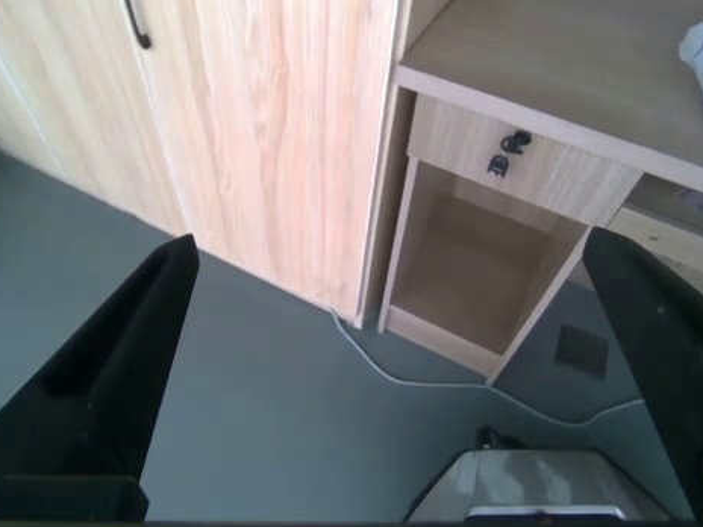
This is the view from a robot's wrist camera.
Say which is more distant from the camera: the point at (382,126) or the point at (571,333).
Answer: the point at (571,333)
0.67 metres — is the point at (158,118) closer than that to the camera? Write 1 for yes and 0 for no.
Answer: 0
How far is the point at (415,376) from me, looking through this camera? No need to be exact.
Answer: 1.09 metres
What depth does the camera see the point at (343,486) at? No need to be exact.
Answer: 0.95 metres
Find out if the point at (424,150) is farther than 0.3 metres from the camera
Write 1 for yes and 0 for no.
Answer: 1
